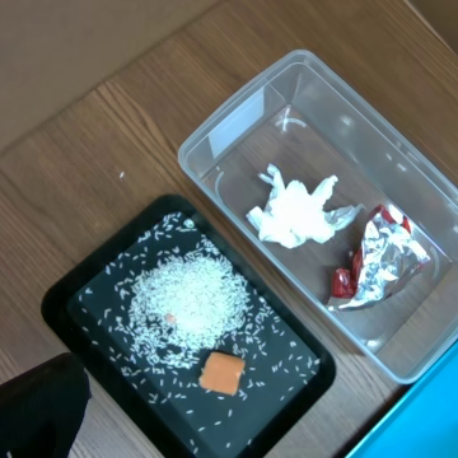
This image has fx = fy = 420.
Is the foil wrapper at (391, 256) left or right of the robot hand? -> Confirmed: right.
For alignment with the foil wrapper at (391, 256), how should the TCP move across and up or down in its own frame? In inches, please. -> The gripper should go 4.6 in right and 5.9 in down.
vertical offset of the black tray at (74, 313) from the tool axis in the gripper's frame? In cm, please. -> In the gripper frame, the vertical correction needed to align with the black tray at (74, 313) is 20.7 cm down.
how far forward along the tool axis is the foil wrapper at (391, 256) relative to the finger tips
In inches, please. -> 12.5 in or so.
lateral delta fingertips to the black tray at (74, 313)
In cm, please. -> It comes to 22.7 cm left.
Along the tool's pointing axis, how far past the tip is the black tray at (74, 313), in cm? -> Approximately 29.0 cm.
